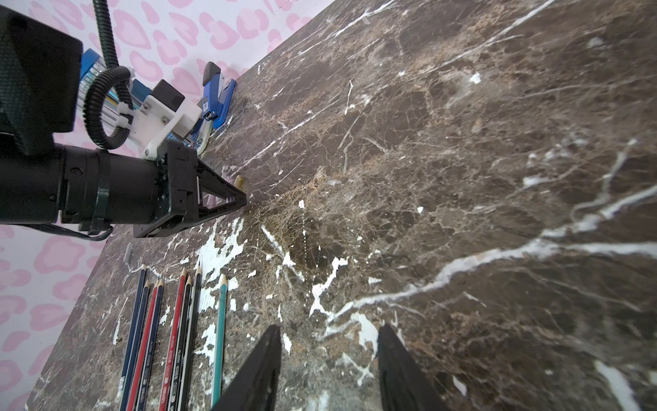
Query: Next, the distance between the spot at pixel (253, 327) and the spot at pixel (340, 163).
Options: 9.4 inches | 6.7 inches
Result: 6.7 inches
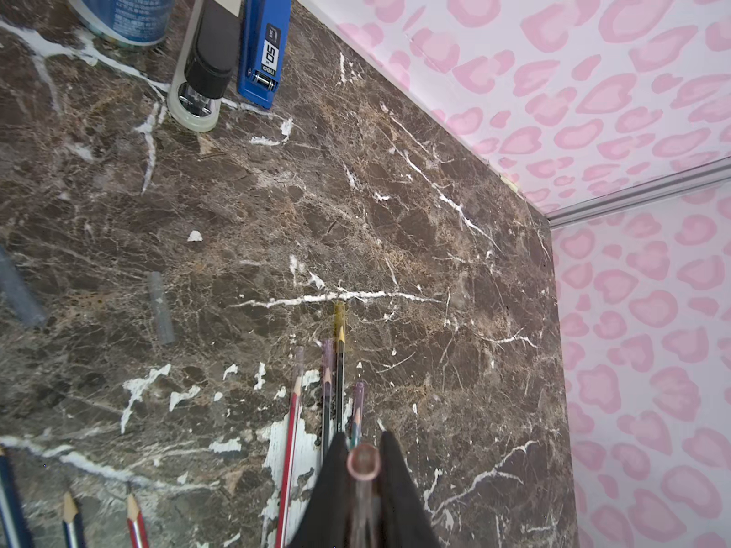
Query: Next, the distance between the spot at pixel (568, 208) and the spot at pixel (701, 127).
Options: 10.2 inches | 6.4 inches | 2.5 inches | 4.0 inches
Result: 10.2 inches
